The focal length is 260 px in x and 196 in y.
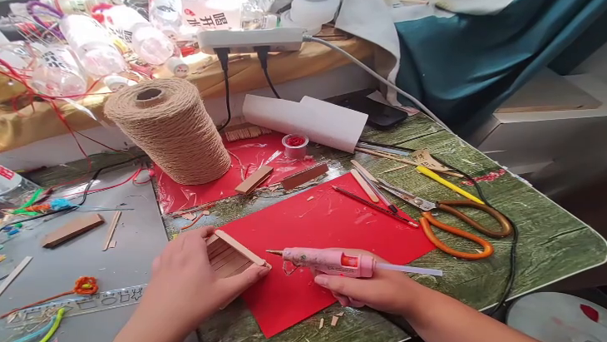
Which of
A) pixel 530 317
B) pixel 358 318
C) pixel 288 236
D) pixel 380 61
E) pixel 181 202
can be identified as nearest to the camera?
pixel 358 318

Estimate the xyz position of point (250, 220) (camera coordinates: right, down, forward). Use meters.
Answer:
(-0.088, 0.109, 0.417)

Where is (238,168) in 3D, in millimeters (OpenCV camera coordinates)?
(-126, -6, 502)

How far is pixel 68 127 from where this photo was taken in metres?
0.423

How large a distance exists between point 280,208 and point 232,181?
118 millimetres

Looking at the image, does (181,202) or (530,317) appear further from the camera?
(530,317)

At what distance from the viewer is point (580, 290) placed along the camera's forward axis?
940mm

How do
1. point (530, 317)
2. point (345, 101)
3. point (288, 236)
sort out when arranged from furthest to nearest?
point (530, 317) > point (345, 101) > point (288, 236)

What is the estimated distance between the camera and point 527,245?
393mm

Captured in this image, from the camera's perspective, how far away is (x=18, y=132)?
39.8 cm

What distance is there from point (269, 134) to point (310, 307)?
16.63 inches

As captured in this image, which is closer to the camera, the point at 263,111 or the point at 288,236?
the point at 288,236

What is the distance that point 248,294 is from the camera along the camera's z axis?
0.334 metres

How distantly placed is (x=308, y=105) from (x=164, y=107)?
246mm

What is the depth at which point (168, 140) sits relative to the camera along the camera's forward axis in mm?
363

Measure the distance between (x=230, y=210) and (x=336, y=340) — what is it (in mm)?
284

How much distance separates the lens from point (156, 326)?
0.221 metres

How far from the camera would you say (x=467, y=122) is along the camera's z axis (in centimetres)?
70.1

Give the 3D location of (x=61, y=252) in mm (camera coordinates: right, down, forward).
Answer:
(-396, 176, 380)

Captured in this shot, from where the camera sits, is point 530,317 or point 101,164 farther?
point 530,317

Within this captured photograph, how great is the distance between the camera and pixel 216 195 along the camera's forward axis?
45.2cm

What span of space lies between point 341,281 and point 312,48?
0.500 m

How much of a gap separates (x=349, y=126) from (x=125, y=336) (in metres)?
0.479
